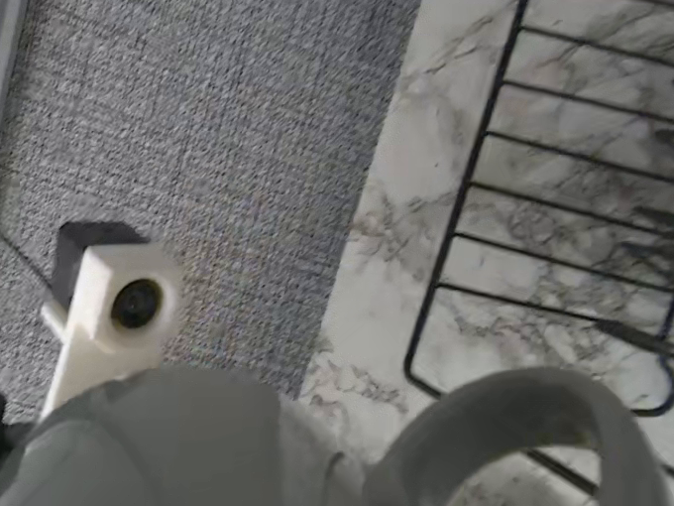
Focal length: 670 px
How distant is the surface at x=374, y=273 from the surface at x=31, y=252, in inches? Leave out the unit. 13.7
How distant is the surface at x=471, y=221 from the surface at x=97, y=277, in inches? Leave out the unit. 14.9
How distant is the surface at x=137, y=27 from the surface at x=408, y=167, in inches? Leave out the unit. 11.8
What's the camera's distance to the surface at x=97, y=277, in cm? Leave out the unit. 21.5
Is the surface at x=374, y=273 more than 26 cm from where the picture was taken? Yes.
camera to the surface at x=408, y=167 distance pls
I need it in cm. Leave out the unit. 64.6
